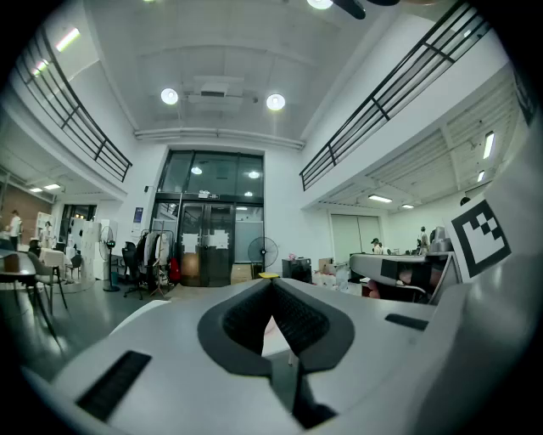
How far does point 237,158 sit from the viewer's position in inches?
202.32

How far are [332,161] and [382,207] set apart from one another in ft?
17.88

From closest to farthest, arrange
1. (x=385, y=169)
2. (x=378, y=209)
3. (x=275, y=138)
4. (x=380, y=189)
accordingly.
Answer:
(x=385, y=169) < (x=380, y=189) < (x=275, y=138) < (x=378, y=209)

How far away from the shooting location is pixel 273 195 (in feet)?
15.69

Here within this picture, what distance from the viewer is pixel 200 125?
430.7cm

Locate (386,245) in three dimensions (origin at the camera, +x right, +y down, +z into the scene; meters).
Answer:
(6.686, 1.664, 5.982)

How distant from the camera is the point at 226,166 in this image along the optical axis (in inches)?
194.09

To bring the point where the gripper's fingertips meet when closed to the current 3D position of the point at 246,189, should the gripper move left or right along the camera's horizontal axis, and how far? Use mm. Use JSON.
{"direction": "left", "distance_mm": 997}

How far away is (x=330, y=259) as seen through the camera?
473.7 centimetres

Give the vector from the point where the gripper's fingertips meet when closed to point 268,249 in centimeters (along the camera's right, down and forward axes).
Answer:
(-12.2, 105.3, 416.3)

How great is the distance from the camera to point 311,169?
14.957 ft

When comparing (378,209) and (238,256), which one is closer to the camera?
(238,256)

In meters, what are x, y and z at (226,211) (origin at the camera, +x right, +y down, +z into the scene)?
(-1.602, -0.167, 4.451)

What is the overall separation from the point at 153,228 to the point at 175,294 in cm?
249.5

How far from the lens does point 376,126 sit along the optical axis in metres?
2.13

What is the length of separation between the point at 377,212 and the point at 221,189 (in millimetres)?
8300

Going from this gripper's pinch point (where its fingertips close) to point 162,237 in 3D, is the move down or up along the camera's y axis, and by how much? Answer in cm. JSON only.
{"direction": "down", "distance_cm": 56.0}

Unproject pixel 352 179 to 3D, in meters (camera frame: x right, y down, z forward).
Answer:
(1.949, -0.895, 2.762)

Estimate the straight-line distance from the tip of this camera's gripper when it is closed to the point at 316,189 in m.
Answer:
4.26

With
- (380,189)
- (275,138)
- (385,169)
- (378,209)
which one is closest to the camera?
(385,169)

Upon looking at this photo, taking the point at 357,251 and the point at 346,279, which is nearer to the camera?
the point at 346,279

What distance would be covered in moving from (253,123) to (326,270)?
665.2cm

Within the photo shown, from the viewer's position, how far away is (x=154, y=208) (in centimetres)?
379.0

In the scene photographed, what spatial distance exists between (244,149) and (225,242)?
12.566 feet

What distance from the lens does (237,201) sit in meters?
4.58

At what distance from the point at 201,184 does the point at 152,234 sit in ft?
8.07

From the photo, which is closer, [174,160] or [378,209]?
[174,160]
